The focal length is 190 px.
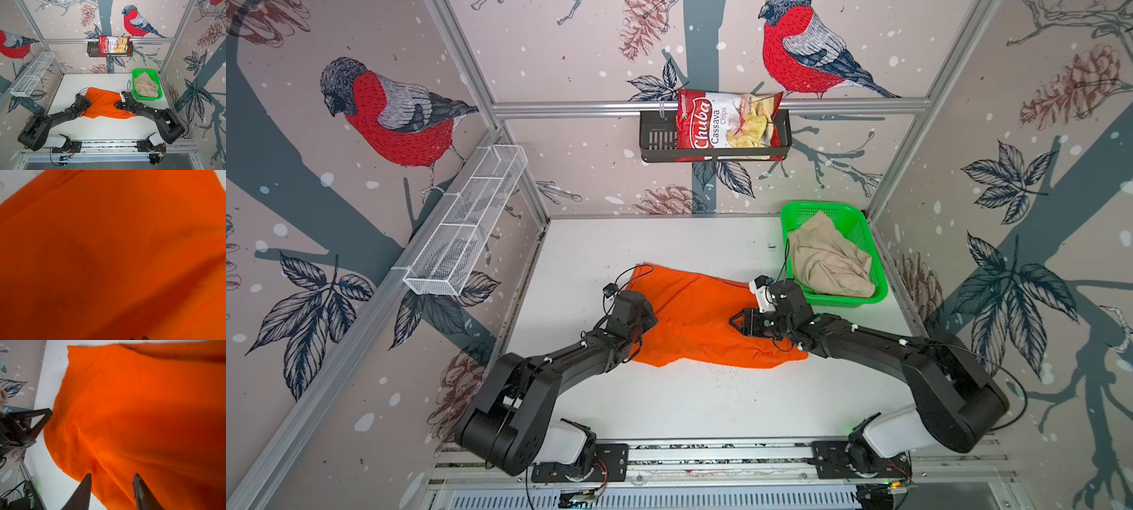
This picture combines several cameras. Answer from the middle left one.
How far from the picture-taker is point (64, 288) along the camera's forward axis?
130 millimetres

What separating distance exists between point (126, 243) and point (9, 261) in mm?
76

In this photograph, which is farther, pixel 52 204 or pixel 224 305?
pixel 224 305

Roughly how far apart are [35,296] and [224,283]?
16.1cm

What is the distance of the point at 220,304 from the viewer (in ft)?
0.55

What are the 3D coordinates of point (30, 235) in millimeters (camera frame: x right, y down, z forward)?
(-51, -12, 125)

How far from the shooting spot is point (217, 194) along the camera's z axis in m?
0.19

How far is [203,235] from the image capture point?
0.17 metres

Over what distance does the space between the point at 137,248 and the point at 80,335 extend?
0.227 feet

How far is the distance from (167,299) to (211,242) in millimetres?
75

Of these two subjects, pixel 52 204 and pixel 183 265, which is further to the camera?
pixel 183 265

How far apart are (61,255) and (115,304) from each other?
50 mm

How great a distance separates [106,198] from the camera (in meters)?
0.14

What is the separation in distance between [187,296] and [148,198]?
0.276ft

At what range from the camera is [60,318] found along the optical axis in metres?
0.13

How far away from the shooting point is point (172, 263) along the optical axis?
6.16 inches

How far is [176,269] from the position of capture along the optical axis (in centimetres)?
15.8

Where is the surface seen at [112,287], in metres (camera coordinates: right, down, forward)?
(0.001, 0.022, 0.141)

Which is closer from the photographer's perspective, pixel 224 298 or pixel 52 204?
pixel 52 204

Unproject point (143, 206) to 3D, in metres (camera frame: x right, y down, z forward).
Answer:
(0.027, -0.039, 0.155)

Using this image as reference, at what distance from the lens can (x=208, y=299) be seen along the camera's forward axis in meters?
0.16
